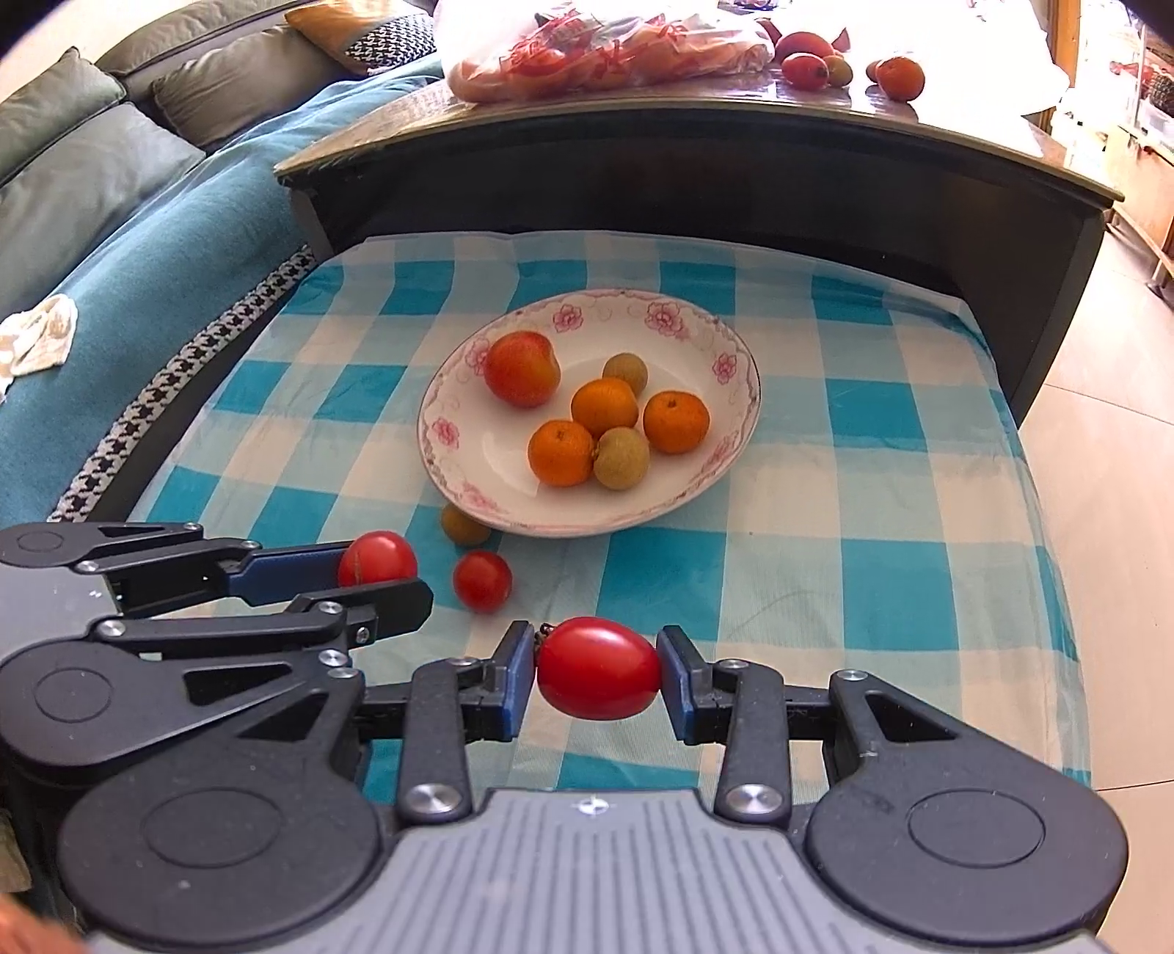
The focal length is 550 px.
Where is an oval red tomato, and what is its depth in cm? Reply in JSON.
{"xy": [599, 666], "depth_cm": 12.5}
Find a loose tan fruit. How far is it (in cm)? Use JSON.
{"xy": [463, 525], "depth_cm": 26.4}
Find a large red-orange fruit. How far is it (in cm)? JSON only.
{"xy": [522, 368], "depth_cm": 28.9}
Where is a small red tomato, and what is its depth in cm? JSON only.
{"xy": [483, 580], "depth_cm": 24.0}
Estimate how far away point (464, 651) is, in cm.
24.2
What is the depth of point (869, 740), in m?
0.065
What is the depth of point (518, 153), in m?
0.321
